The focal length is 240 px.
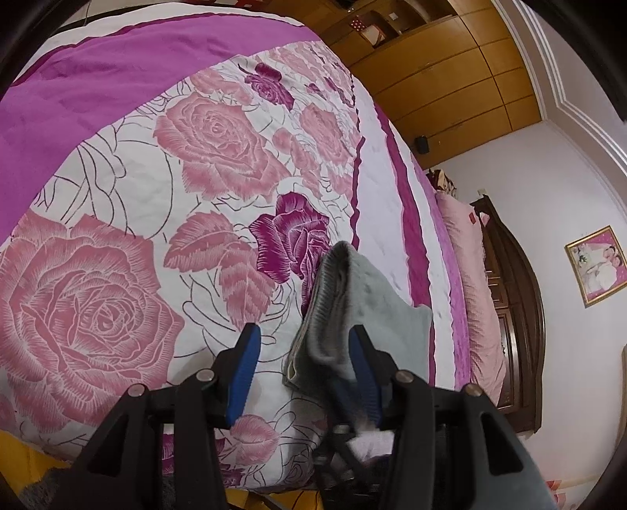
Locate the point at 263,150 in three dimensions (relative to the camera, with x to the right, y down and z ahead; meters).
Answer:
(-0.041, -0.120, 0.222)

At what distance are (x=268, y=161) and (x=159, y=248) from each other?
0.15m

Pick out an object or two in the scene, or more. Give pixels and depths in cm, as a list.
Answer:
- bed [118,196]: 10.6 cm

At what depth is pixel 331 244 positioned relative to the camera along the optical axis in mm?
266

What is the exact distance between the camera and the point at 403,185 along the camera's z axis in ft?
2.33

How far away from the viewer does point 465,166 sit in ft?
7.31

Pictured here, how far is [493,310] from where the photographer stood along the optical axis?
3.656 feet

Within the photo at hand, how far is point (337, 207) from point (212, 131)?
18.3 centimetres

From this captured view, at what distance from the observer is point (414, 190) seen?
87.7cm

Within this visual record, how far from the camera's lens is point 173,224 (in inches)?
5.27

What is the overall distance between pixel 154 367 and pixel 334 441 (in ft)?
0.45

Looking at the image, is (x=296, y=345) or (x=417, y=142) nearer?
(x=296, y=345)

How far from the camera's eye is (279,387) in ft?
0.54

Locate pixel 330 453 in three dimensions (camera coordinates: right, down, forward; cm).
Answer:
(2.1, 14.2, 14.4)

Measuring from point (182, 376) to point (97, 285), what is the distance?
70 mm

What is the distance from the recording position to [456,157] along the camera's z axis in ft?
7.82

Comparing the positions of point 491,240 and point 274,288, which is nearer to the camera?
point 274,288

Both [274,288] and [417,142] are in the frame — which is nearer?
[274,288]
